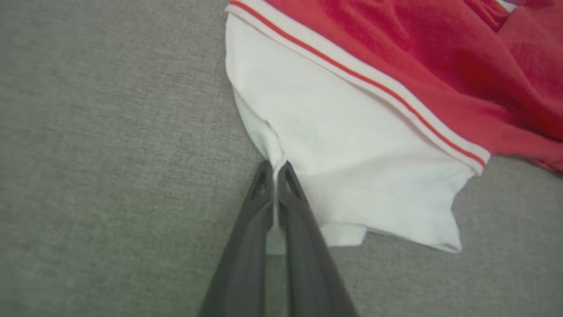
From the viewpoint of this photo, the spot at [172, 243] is 8.5cm away.
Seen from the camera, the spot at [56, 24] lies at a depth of 10.6cm.
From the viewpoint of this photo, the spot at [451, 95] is 12.1cm away.
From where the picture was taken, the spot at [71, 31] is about 10.5cm away.
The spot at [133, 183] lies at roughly 8.8cm from the camera.
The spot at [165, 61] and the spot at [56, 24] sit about 6.3cm from each other.
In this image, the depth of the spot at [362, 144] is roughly 11.1cm.
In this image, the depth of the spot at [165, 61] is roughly 10.8cm.
